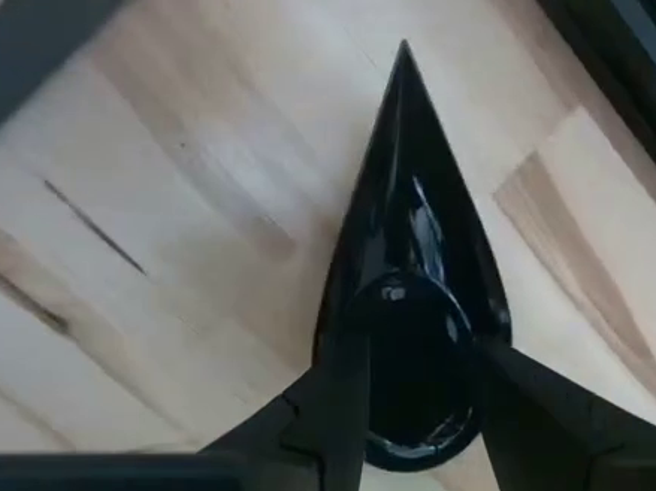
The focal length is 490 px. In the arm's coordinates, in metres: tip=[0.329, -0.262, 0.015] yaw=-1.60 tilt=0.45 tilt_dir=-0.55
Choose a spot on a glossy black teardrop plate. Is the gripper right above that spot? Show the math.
Glossy black teardrop plate: at (413, 296)
Going straight down, the gripper lands at: (421, 351)
Offset right in the image ≈ -0.002 m
Offset up in the image ≈ 0.013 m
Image right, in the arm's axes = (cos(yaw), sin(yaw)) = (cos(-1.60), sin(-1.60)) = (-0.029, -1.000)
Image up, in the arm's axes = (-sin(yaw), cos(yaw)) = (1.000, -0.029)
Move = offset right * image right + offset up * image up = -0.002 * (-0.029, -1.000) + 0.013 * (1.000, -0.029) = (0.013, 0.002) m
Target = tip + move = (0.329, -0.262) + (0.013, 0.002) = (0.342, -0.260) m
Distance to move = sqrt(0.013^2 + 0.002^2) = 0.013 m
Lined up (within 0.02 m)? 0.013 < 0.02, so yes
